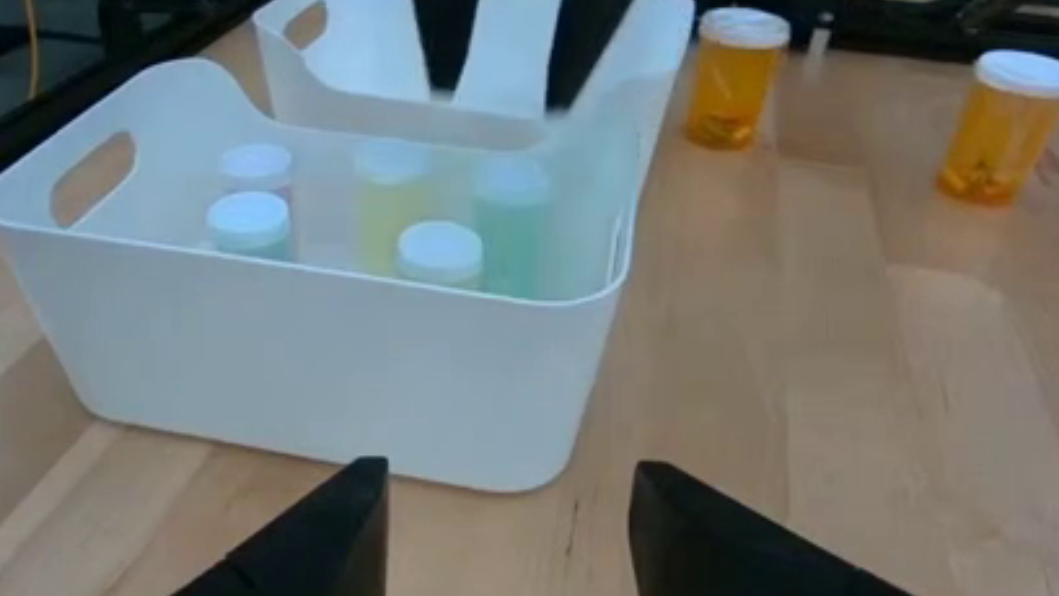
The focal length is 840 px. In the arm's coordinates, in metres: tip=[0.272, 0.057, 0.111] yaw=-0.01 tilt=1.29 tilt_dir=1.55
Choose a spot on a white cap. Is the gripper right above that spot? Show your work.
White cap: pixel (1018, 73)
Spot straight below the gripper: below the image
Gap right in the image: about 0.269 m
Gap up in the image: about 0.325 m
Image right, in the arm's axes = (cos(yaw), sin(yaw)) = (cos(-0.01), sin(-0.01)) = (1.000, -0.010)
Image up, in the arm's axes = (-sin(yaw), cos(yaw)) = (0.010, 1.000)
Move = gap right * image right + gap up * image up = 0.269 * (1.000, -0.010) + 0.325 * (0.010, 1.000) = (0.272, 0.322) m
Target = tip + move = (0.272, 0.057) + (0.272, 0.322) = (0.544, 0.379) m
Distance to move = sqrt(0.272^2 + 0.322^2) = 0.422 m
Lined up (within 0.02 m)? 0.422 >= 0.02, so no
